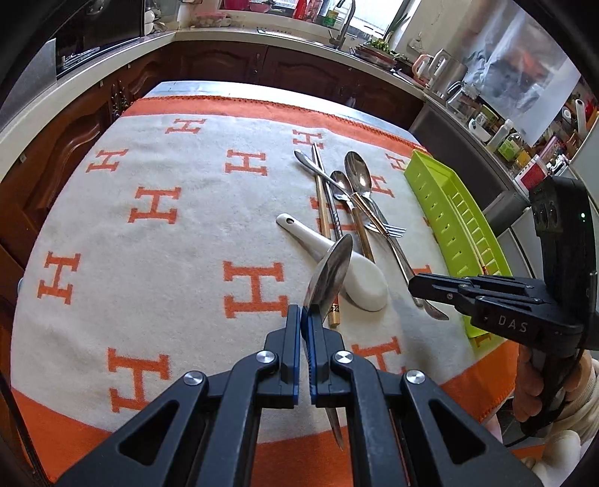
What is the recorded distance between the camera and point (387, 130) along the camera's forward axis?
1.531ft

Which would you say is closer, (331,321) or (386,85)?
(331,321)

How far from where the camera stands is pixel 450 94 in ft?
2.364

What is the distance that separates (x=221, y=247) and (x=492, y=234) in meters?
0.373

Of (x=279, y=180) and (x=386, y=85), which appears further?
(x=386, y=85)

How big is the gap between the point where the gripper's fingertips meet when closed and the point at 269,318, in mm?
32

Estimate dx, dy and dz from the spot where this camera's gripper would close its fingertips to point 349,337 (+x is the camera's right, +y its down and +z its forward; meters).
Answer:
(0.038, 0.028, 0.033)

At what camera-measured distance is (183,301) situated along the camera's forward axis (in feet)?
0.461

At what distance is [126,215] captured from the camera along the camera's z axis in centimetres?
15.7

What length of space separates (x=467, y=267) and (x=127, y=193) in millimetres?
366

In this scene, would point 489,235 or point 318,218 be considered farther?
point 489,235

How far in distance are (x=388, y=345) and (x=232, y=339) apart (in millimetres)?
122

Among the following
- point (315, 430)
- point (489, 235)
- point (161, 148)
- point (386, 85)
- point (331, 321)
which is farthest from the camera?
point (386, 85)

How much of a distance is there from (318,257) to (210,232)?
0.302ft

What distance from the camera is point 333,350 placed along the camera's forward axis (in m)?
0.085

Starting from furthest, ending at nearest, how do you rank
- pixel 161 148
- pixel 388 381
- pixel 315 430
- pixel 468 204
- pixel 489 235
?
pixel 468 204 → pixel 489 235 → pixel 161 148 → pixel 315 430 → pixel 388 381

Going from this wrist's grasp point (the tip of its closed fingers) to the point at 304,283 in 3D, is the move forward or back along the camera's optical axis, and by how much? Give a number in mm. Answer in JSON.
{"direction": "forward", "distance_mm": 46}

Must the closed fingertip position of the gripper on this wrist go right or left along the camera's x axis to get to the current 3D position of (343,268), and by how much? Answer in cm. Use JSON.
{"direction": "right", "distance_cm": 2.5}

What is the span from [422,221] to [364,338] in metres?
0.198

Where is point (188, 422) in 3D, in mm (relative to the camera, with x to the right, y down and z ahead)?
(-30, 45, 44)

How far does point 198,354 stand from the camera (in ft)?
0.411

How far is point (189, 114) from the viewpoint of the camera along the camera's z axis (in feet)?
0.872

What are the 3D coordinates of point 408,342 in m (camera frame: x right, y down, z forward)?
(0.096, 0.076, 0.174)

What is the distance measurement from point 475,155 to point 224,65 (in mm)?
962

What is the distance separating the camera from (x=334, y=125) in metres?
0.359

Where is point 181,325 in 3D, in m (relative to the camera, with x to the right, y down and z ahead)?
(-0.076, 0.046, 0.132)

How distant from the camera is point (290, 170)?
24.9 centimetres
